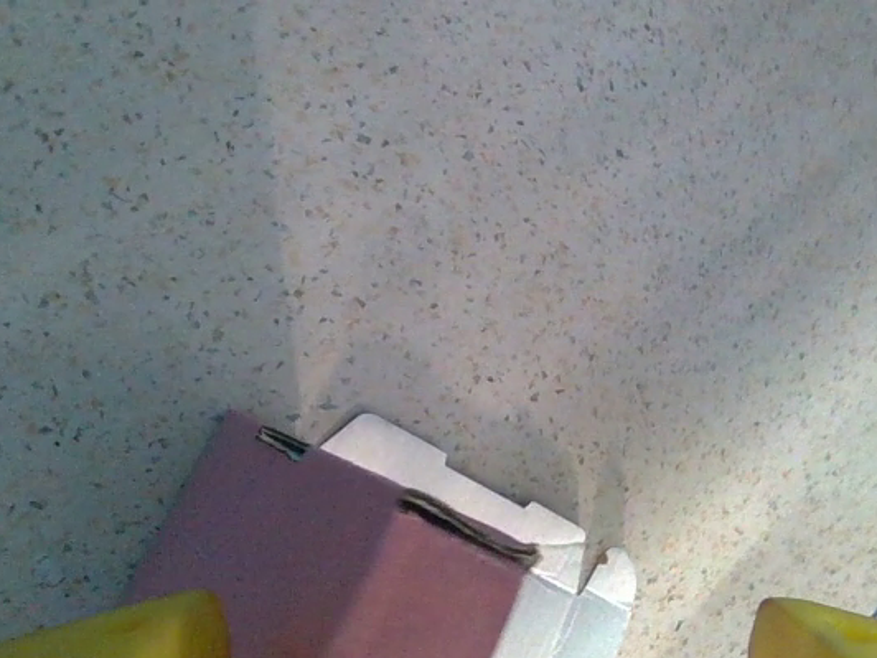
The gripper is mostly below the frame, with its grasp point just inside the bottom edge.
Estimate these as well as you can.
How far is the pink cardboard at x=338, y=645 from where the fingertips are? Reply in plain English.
The gap is 21 millimetres.

